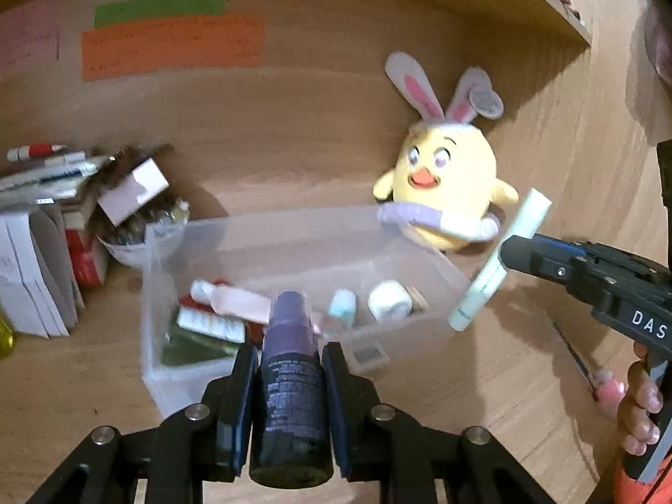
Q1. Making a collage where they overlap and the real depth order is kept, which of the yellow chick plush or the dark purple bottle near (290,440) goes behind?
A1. The yellow chick plush.

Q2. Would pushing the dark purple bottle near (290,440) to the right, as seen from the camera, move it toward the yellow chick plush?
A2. Yes.

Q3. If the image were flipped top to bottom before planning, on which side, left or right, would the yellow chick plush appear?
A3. Right.

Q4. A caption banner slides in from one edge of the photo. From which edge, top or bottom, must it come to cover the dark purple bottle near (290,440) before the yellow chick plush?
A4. Bottom.

